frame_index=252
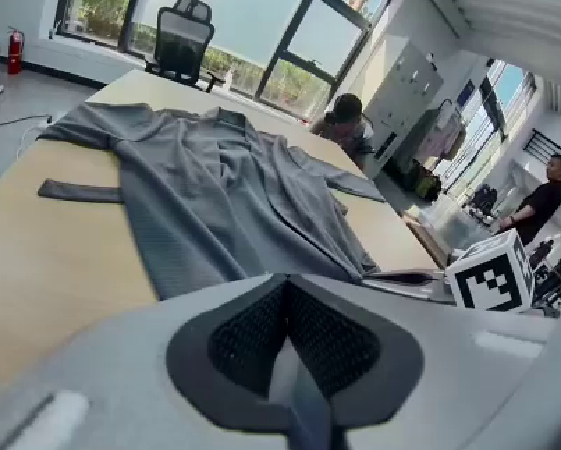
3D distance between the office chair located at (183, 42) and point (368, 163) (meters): 2.41
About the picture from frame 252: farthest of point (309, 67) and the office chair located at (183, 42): point (309, 67)
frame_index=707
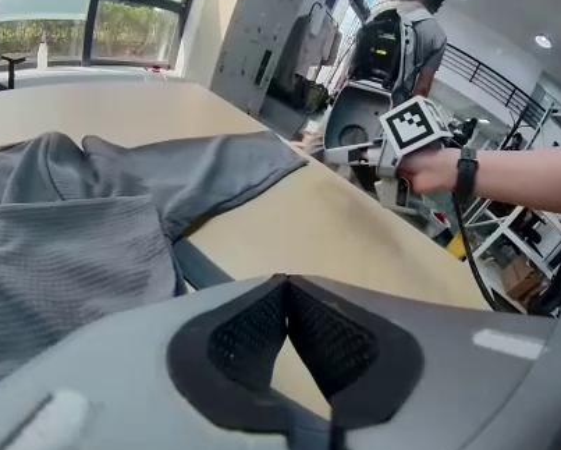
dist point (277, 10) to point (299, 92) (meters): 1.39
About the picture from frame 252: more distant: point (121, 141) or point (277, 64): point (277, 64)
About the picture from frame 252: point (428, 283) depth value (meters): 0.22
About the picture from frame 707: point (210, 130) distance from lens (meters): 0.38
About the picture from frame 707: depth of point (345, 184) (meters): 0.45
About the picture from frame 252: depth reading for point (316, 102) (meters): 2.44
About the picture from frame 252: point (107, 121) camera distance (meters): 0.31
